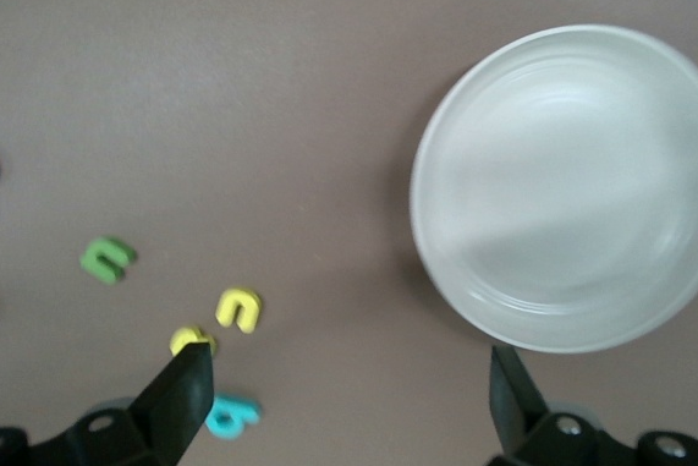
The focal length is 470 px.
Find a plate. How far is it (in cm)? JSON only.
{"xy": [577, 190], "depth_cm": 30.2}
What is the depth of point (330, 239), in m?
0.30
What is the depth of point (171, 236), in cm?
30.0
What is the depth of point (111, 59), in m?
0.28
